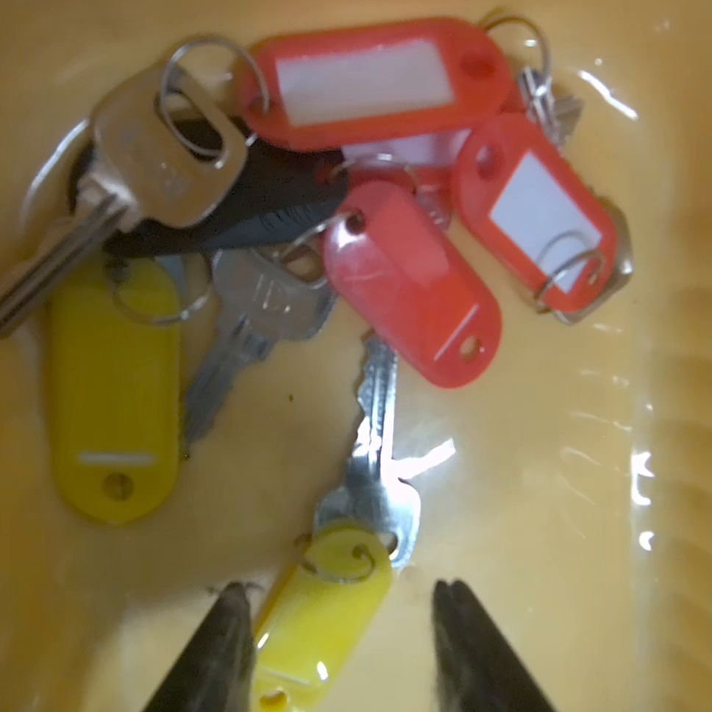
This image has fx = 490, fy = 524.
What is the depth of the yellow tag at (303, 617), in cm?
11.1
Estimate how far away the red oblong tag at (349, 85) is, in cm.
8.9
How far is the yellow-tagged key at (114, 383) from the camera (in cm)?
9.0
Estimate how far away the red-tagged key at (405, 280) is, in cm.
10.1
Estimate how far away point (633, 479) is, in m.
0.127
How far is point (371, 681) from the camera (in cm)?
12.1
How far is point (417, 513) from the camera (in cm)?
11.5
